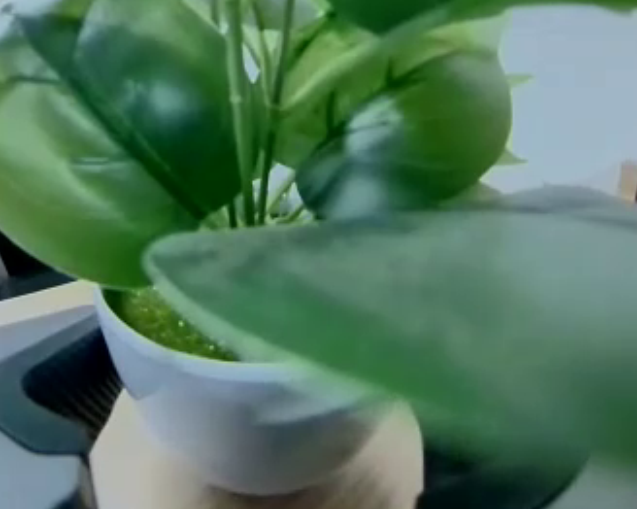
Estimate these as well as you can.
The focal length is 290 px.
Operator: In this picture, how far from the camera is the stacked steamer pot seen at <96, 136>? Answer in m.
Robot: I'd need a view that shows the stacked steamer pot, and this one doesn't.
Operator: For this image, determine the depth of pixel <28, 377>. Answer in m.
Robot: 0.060m
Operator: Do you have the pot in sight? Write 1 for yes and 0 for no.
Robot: 1
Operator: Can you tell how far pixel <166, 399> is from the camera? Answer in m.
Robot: 0.083m
